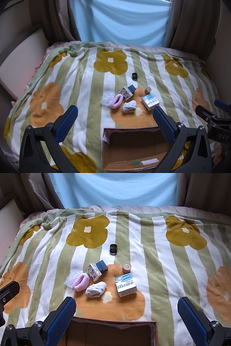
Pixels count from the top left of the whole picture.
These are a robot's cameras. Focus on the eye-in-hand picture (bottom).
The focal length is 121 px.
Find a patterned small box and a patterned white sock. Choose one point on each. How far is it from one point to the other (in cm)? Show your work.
Patterned small box: at (94, 271), depth ≈ 43.5 cm
Patterned white sock: at (95, 289), depth ≈ 39.0 cm
Difference in the image plane ≈ 5.6 cm
Depth difference = 43.5 - 39.0 = 4.5 cm
Straight-line distance = √(difference in the image plane² + depth difference²) = √(5.6² + 4.5²) = 7.2 cm
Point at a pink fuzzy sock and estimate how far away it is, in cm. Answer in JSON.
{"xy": [80, 281], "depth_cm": 42.6}
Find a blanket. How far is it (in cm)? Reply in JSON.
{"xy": [166, 267], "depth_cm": 45.5}
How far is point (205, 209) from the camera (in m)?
0.704
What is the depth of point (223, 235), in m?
0.534
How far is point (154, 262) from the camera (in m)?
0.473
